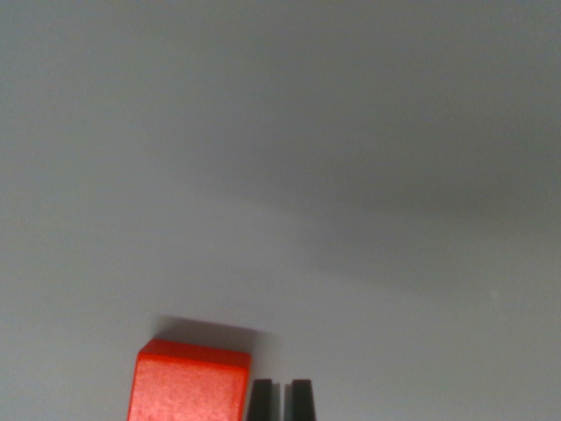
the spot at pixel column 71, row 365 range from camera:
23 cm
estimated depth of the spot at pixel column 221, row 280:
23 cm
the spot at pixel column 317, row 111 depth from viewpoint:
23 cm
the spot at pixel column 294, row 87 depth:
23 cm
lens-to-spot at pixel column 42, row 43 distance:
23 cm
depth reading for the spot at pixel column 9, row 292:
23 cm
